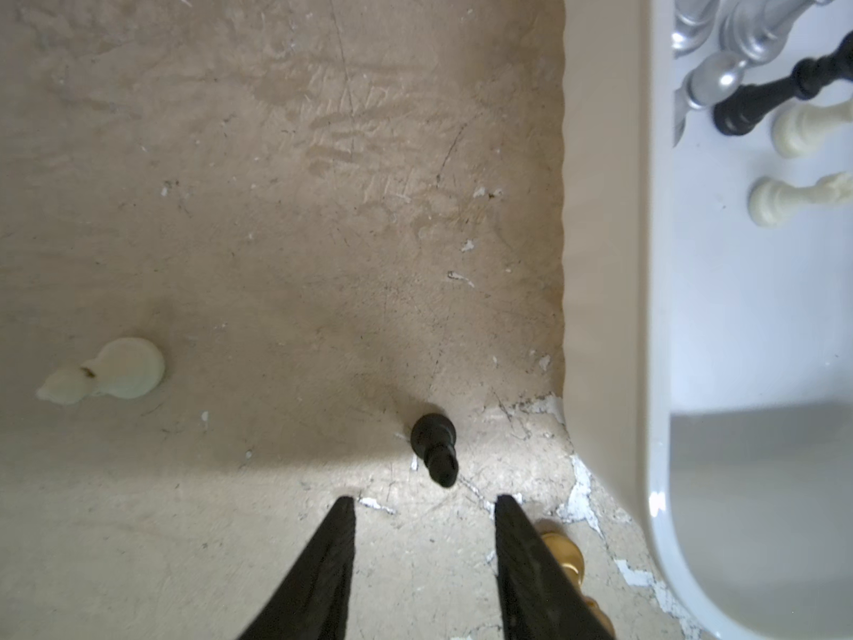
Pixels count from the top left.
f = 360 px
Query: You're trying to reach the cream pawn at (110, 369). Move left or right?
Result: Hmm, left.
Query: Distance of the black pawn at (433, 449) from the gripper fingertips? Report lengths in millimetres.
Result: 28 mm from the fingertips.
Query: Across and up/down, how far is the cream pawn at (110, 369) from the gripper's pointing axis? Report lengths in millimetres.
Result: It's 98 mm to the left and 24 mm up in the gripper's frame.
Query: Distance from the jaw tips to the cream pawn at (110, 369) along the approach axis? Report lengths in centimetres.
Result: Approximately 2.9 cm.
